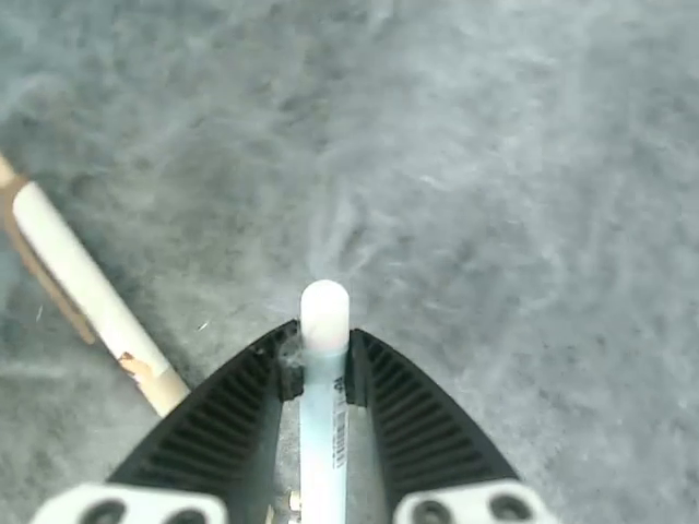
> Check which of the light blue pen seen at [324, 329] and the beige pen seen at [82, 288] is farther from the camera.
beige pen
> Check which of the spot at pixel [291, 260] and the spot at pixel [125, 475] is farther from the camera.
spot at pixel [291, 260]
> What's the z-distance of the spot at pixel [511, 341] from the camera in centimetres? Roughly is fine.
16
> If I'm looking through this camera, how far away is the spot at pixel [107, 473] in centimetres? Roughly is fine.
16
